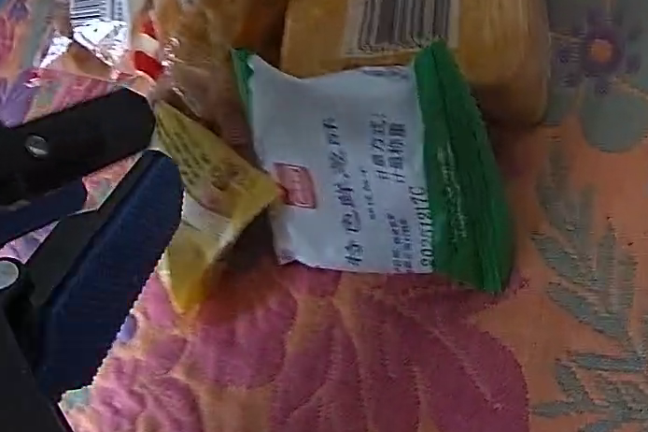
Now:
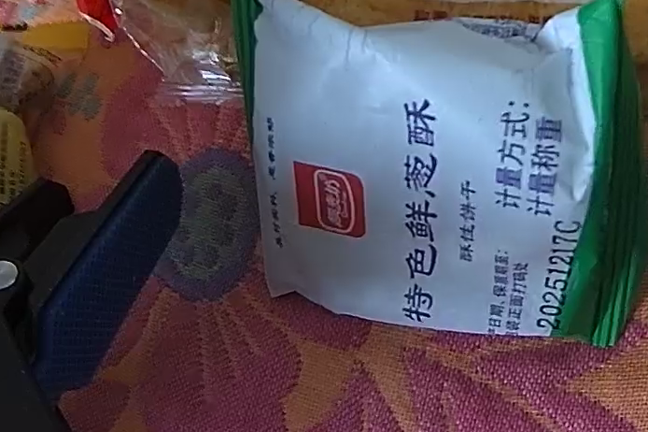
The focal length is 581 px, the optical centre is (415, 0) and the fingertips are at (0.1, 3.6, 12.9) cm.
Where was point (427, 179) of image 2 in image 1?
[342, 166]
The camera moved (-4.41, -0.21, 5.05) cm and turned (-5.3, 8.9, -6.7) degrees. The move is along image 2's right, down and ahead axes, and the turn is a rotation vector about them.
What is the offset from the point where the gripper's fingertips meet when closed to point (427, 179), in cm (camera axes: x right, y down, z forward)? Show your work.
Same point in image 1: (342, 166)
Lens distortion: small
Corrected for the turn = (342, 166) rotated by (5.3, -8.9, 6.7) degrees = (234, 99)
Parallax in x = 234 - 427 = -193 px
Pixels from centre = 234 - 415 = -181 px
Depth = (focal length · move right - pixels from centre · move ahead) / parallax = (581 · (-4.41) - (-181) · 5.05) / (-193) = (-2562.21 - (-914.05)) / (-193) = -1648.16 / (-193) = 8.5 cm
Right of the camera = (x - centre x) · depth / focal length = (427 - 415) · 8.5 / 581 = 0.2 cm
Down from the camera = (y - centre y) · depth / focal length = (179 - 0) · 8.5 / 581 = 2.6 cm
From the fingertips = (right, down, depth) - fingertips = (0.2, 2.6, 8.5) - (0.1, 3.6, 12.9) = (0.1, -1.0, -4.4) cm
Would the fingertips close on that exact spot? no
